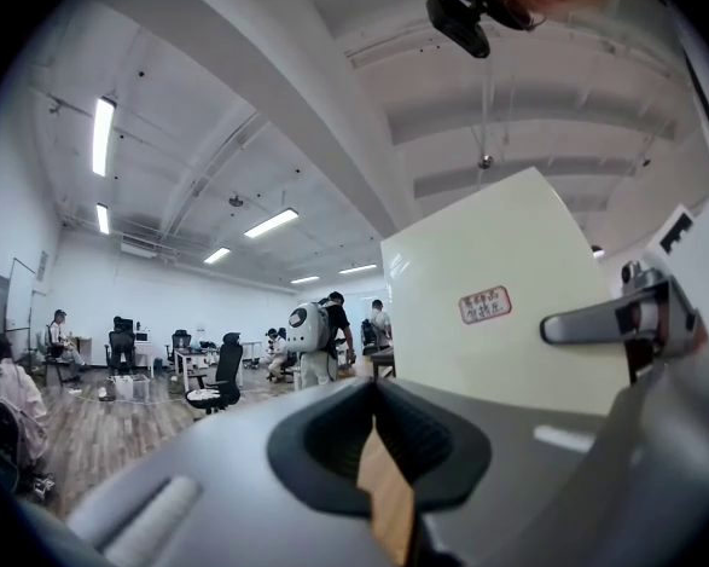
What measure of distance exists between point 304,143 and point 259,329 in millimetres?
6156

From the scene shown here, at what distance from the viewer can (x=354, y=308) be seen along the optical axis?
563.1 centimetres

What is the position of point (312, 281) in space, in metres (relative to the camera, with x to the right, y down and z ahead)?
(-1.536, -0.089, 6.558)

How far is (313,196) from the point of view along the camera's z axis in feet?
10.747

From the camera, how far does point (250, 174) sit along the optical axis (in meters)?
2.543

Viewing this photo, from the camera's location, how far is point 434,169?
2.697 m

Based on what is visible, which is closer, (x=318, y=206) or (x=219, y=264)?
(x=318, y=206)

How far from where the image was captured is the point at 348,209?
375.6 cm

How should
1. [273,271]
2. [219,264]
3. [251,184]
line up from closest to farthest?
[251,184] → [219,264] → [273,271]

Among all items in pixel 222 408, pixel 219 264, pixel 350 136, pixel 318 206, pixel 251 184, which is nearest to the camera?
pixel 350 136

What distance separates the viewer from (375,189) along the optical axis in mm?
1251

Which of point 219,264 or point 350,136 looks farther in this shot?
point 219,264

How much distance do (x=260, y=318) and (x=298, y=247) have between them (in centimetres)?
278.7

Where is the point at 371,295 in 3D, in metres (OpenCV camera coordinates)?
(0.520, 0.375, 5.586)

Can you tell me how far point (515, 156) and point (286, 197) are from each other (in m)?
4.188

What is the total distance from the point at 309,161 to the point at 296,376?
2931 mm

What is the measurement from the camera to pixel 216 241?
4457mm

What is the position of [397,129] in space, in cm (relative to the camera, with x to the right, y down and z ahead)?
(53.1, -200.6, 193.0)

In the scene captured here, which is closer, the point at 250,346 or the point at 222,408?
the point at 222,408

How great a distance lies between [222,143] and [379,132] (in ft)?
6.306

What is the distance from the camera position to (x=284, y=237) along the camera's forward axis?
4.714m

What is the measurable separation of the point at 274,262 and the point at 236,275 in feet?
4.550

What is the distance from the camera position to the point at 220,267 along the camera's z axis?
190.71 inches
